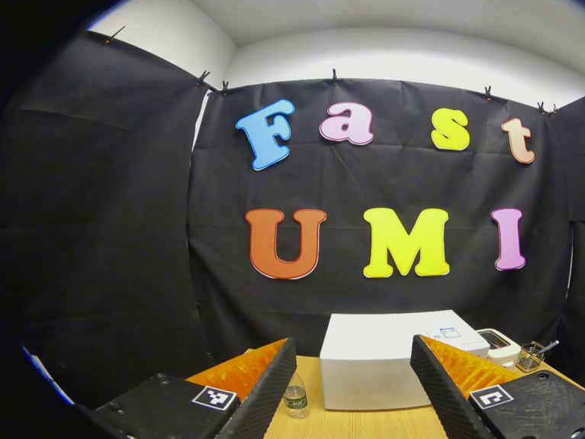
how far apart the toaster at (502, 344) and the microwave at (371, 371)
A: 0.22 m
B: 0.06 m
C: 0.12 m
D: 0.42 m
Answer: D
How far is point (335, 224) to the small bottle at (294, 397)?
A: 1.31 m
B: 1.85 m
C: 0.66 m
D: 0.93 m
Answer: C
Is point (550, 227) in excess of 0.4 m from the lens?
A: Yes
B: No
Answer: A
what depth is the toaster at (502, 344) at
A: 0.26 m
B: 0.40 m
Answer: B
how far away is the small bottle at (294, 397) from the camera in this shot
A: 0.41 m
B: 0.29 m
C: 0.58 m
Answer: A
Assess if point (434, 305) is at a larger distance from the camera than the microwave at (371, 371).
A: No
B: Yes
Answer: B
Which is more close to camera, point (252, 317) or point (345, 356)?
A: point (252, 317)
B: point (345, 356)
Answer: B
